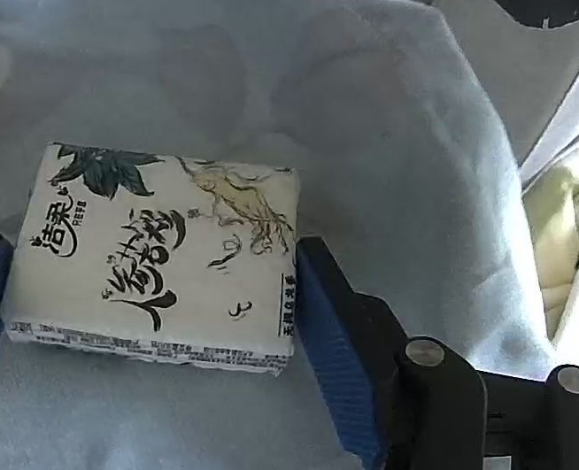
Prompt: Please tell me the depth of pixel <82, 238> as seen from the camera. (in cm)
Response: 10.7 centimetres

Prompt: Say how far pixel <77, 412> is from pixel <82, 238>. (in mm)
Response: 40 millimetres

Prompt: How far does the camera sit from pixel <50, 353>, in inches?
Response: 4.6 inches

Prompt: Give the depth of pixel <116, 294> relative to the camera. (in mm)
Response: 105 millimetres

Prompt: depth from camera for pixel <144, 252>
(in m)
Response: 0.109 metres

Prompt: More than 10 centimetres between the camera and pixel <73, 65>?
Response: yes

